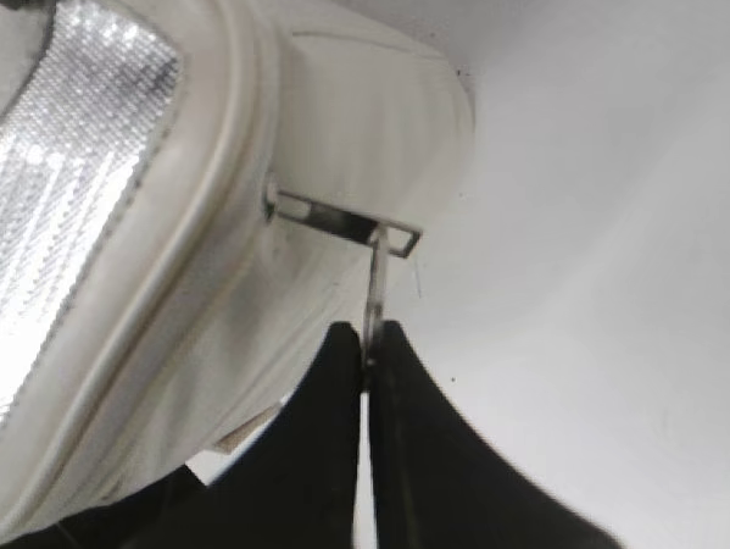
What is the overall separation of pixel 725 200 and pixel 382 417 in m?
0.138

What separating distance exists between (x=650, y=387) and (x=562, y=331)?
0.031 m

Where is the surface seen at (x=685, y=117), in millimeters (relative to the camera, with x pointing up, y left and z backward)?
(46, -93, -172)

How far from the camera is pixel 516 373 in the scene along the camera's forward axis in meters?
0.207

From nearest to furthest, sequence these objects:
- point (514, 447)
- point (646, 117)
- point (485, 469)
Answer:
point (485, 469) → point (646, 117) → point (514, 447)

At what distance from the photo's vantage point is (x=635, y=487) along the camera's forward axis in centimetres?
19.6

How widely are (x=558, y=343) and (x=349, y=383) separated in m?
0.124

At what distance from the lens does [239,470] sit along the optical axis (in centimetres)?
7.3

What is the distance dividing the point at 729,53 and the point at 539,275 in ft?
0.273

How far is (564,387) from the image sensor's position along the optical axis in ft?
0.657

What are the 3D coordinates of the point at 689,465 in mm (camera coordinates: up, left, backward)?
(-59, -100, -188)

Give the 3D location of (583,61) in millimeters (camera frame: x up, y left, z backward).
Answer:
(65, -67, -181)

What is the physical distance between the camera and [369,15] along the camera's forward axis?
209 mm

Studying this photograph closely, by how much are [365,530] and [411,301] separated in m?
0.097

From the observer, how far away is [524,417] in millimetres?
208

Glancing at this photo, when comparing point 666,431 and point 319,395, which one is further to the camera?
point 666,431

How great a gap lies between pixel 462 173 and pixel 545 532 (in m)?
0.157

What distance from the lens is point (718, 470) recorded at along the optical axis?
18.5 centimetres

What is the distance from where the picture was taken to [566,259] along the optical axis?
0.193 m

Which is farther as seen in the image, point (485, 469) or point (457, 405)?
point (457, 405)

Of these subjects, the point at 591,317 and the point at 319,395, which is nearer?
the point at 319,395

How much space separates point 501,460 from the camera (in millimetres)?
75

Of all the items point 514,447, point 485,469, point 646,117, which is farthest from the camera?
point 514,447
